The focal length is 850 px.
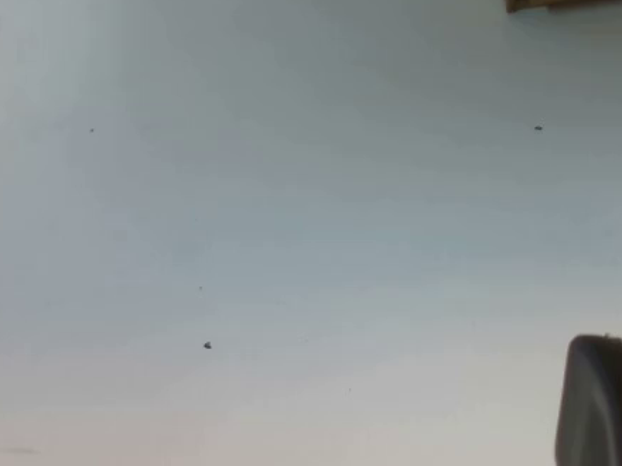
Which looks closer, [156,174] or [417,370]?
[417,370]

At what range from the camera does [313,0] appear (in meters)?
0.454

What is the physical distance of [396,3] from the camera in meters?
0.441

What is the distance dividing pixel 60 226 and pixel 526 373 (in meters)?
0.189

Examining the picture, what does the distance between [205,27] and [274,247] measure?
17.6 cm

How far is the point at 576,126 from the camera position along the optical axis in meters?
0.350

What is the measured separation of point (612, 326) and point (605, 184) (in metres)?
0.069

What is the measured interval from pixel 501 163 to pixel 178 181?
0.131 metres

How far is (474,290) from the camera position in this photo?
0.962 feet

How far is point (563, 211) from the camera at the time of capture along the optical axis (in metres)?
0.315

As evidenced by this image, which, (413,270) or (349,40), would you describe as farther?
(349,40)

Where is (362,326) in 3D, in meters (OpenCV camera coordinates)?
(0.017, 0.032, 0.287)

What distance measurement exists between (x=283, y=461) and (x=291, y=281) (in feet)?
0.235

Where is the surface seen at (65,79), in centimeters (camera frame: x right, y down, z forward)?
(-12.2, -7.7, 42.5)

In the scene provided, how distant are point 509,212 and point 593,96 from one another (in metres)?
0.080

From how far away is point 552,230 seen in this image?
0.309 m

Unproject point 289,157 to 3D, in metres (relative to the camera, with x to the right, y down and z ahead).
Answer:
(-0.009, -0.032, 0.359)

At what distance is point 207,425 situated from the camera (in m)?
0.267

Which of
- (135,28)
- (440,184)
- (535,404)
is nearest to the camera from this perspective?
(535,404)

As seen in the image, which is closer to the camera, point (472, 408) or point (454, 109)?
point (472, 408)

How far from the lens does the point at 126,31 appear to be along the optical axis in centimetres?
45.3

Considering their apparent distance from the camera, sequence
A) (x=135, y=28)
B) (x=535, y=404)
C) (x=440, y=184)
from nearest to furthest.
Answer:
(x=535, y=404), (x=440, y=184), (x=135, y=28)

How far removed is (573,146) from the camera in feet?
1.119
